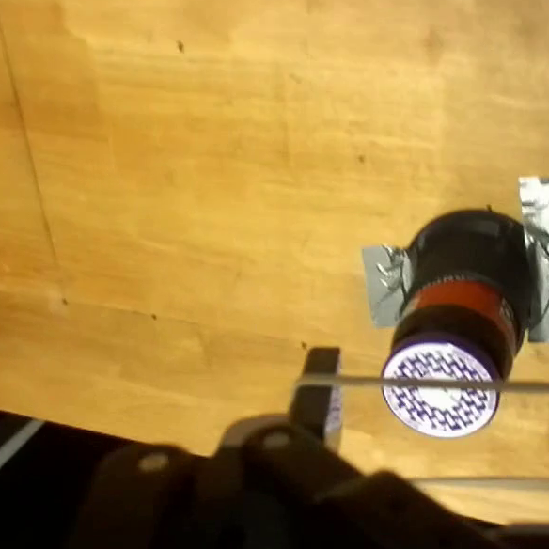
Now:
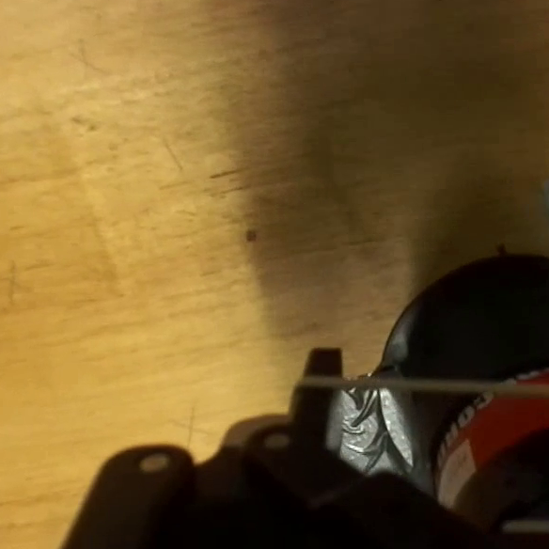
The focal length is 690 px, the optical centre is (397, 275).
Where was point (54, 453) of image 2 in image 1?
[234, 234]
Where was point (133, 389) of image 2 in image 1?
[282, 216]
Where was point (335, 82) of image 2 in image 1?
[425, 95]
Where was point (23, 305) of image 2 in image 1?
[240, 157]
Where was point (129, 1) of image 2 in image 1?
[334, 26]
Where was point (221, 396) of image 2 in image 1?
[324, 233]
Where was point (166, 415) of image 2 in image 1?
[294, 234]
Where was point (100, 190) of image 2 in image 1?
[293, 113]
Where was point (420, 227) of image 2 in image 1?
[449, 182]
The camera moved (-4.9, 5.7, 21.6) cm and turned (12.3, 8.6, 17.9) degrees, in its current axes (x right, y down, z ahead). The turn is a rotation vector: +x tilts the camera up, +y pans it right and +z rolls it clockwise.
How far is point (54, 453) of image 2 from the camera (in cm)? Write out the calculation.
Same point in image 1: (234, 234)
Lens distortion: small
Without the rotation = (234, 234) rotated by (-12.3, -8.6, -17.9) degrees = (136, 456)
Shift in x = 136 - 54 = 82 px
Pixels from centre = 136 - 397 = -261 px
Depth = (focal length * move right - pixels from centre * move ahead) / shift = (690 * (-4.9) - (-261) * 21.6) / 82 = (-3381 - (-5637.6)) / 82 = 2256.6 / 82 = 27.5 cm
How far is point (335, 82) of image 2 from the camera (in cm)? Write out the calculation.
Same point in image 1: (425, 95)
Lens distortion: small
Without the rotation = (425, 95) rotated by (-12.3, -8.6, -17.9) degrees = (290, 260)
Shift in y = 260 - 82 = 178 px
Pixels from centre = 260 - 275 = -15 px
Depth = (focal length * move down - pixels from centre * move ahead) / shift = (690 * 5.7 - (-15) * 21.6) / 178 = (3933 - (-324)) / 178 = 4257 / 178 = 23.9 cm
